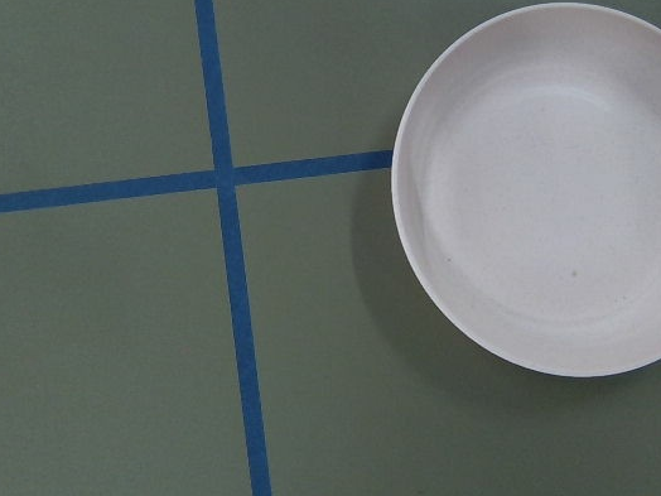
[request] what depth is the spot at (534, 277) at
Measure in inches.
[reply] It's 12.7 inches away.
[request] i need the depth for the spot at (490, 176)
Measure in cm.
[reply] It's 32.6 centimetres away.
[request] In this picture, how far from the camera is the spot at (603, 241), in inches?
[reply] About 12.8 inches.
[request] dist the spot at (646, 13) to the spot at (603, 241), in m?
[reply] That's roughly 0.143 metres.
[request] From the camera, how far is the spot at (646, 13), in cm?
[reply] The spot at (646, 13) sits about 34.2 centimetres away.
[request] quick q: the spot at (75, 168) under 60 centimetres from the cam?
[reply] Yes.
